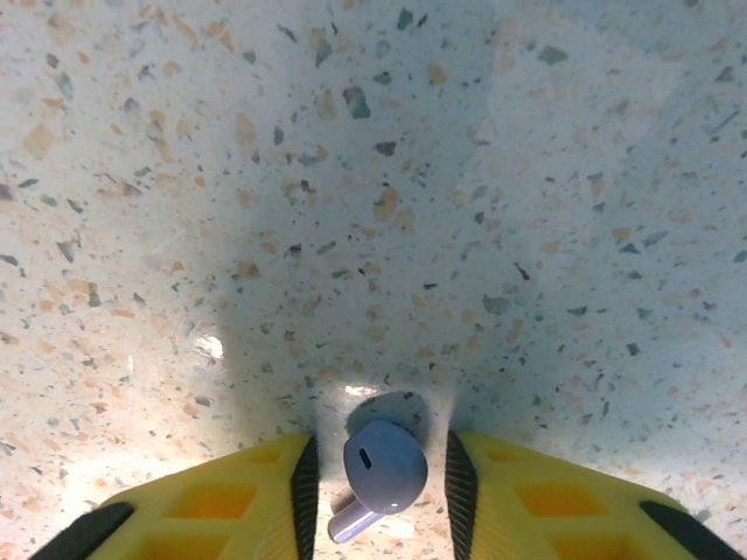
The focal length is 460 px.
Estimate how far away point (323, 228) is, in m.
0.074
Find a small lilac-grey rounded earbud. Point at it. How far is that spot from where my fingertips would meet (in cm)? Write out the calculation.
Where the fingertips would meet: at (382, 454), depth ≈ 9.3 cm
Small lilac-grey rounded earbud: at (385, 460), depth ≈ 8.3 cm
Forward = object depth − fingertip depth = 8.3 − 9.3 = -1.0 cm
Right of the fingertips ≈ 0.1 cm
Down from the fingertips ≈ -0.3 cm
Total distance = √(forward² + right² + down²) = √((-1.0)² + 0.1² + (-0.3)²) = 1.0 cm
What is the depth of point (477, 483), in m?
0.067
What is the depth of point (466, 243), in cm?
7.5
